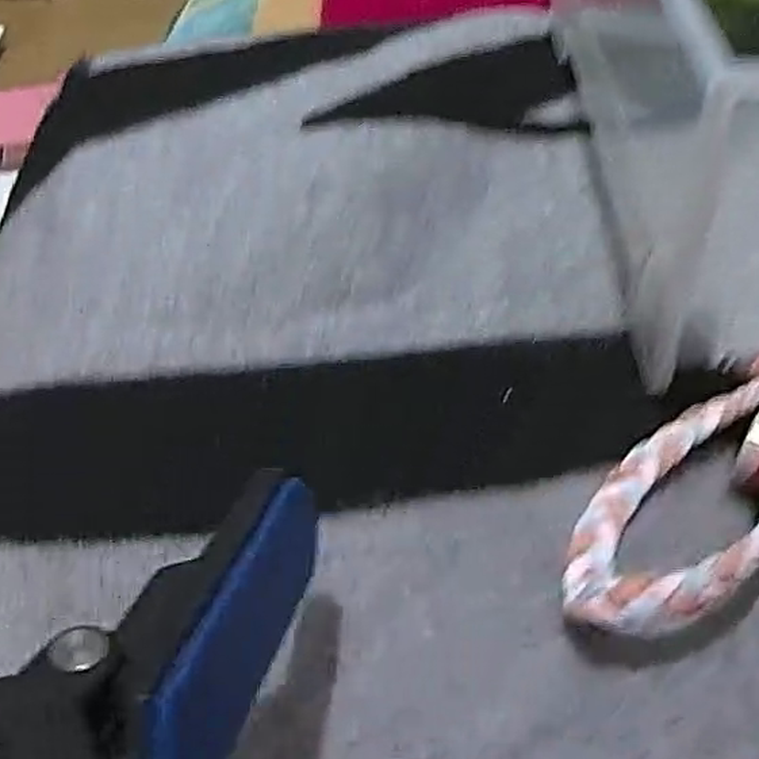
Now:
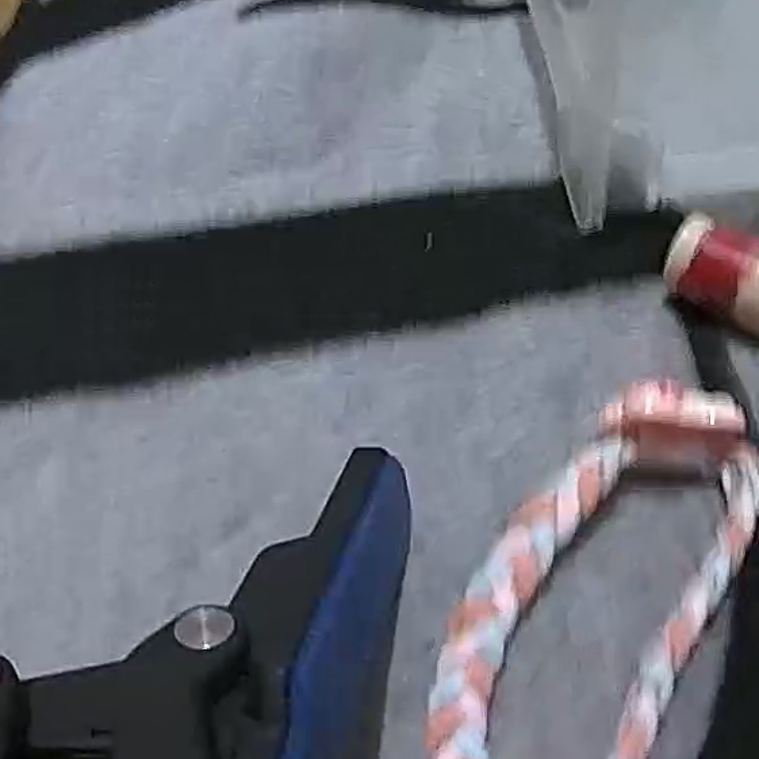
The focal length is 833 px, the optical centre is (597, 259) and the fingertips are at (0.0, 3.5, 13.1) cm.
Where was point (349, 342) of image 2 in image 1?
[433, 501]
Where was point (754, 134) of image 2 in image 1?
out of view
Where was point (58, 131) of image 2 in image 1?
[114, 242]
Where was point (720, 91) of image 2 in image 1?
out of view
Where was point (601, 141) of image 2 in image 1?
[680, 315]
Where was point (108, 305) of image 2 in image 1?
[185, 448]
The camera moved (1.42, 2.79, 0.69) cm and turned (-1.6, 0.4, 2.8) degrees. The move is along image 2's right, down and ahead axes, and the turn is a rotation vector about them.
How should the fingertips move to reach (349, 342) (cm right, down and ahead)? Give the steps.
Match in image 1: (433, 501)
Lens distortion: small
With the camera's turn undone = (433, 501) rotated by (1.6, -0.4, -2.8) degrees = (440, 484)
Disparity in y = 484 - 342 = 142 px
Pixels from centre = 484 - 259 = 225 px
Depth = (focal length * move down - pixels from centre * move ahead) / disparity = (833 * 2.79 - 225 * 0.69) / 142 = (2324.07 - 155.25) / 142 = 2168.82 / 142 = 15.3 cm
Right of the camera: about -4.7 cm
Down from the camera: about 1.6 cm
From the fingertips = (right, down, depth) - fingertips = (-4.7, 1.6, 15.3) - (0.0, 3.5, 13.1) = (-4.7, -1.9, 2.2) cm
Is that point where the fingertips would close? no
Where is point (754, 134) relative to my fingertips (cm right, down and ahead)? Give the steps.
Match in image 1: out of view, so can't triangulate
Depth: about 16.4 cm
Right of the camera = (x - centre x) * depth / focal length = (754 - 597) * 16.4 / 833 = 3.1 cm
Down from the camera = (y - centre y) * depth / focal length = (134 - 259) * 16.4 / 833 = -2.5 cm
From the fingertips = (right, down, depth) - fingertips = (3.1, -2.5, 16.4) - (0.0, 3.5, 13.1) = (3.1, -6.0, 3.3) cm
Is that point where the fingertips would close? no
